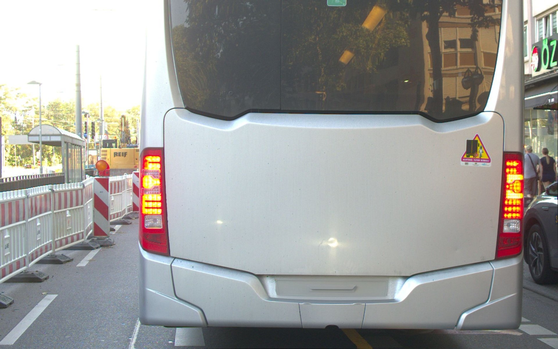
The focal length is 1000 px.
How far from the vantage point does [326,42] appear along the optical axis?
624 cm

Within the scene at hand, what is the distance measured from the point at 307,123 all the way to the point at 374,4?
2.80 ft

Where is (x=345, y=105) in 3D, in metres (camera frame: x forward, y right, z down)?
(6.27, 0.43, -0.41)

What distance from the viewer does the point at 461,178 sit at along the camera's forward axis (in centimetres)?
630

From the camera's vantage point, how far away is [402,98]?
626 centimetres

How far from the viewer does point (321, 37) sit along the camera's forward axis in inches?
246

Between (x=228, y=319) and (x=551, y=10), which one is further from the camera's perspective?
(x=551, y=10)

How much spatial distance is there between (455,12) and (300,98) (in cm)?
111

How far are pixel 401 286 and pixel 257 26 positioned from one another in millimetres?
1867

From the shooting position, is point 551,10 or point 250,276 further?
point 551,10

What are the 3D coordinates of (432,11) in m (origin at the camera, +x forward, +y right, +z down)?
(6.32, 0.99, -1.01)

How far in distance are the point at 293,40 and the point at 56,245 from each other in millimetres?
8747

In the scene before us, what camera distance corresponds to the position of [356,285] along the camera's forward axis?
623 cm

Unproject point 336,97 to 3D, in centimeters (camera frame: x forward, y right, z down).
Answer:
(622, 37, -45)

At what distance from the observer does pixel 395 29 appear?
6244 millimetres

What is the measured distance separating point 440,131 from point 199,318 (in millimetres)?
1913

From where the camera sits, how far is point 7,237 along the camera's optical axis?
35.5 feet

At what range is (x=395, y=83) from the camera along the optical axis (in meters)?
6.25

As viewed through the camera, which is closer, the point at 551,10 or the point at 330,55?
the point at 330,55

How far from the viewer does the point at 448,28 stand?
630 centimetres

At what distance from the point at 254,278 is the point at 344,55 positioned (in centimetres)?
151
